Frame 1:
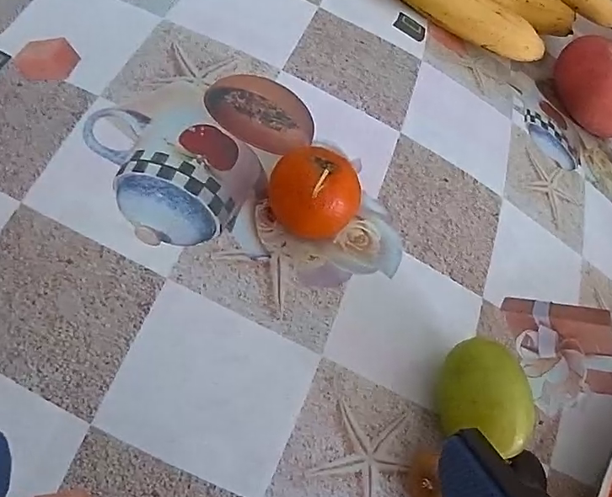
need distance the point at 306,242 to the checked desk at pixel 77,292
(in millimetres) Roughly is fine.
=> 94
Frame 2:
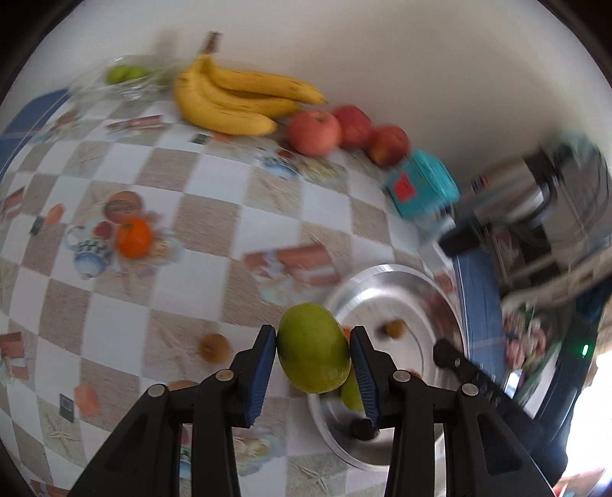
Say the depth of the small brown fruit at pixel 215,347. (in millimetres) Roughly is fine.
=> 162
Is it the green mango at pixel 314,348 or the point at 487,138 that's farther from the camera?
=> point at 487,138
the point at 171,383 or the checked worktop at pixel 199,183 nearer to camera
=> point at 171,383
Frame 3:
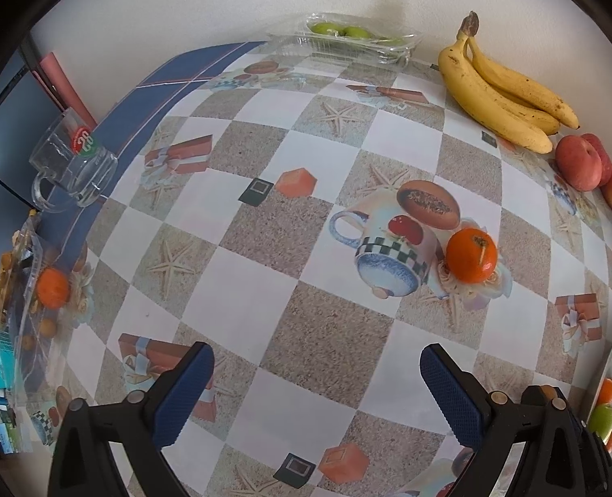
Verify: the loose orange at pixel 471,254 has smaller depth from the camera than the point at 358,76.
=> yes
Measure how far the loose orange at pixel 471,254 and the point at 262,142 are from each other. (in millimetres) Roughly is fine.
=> 191
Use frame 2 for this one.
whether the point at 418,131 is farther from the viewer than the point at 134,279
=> yes
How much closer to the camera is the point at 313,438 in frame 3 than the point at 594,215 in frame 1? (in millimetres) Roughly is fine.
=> 178
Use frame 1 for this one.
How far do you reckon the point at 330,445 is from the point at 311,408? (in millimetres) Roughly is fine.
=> 16
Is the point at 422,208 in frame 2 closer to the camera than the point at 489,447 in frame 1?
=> no
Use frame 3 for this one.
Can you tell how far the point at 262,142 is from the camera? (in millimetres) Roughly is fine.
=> 211
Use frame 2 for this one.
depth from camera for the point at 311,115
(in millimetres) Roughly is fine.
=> 261
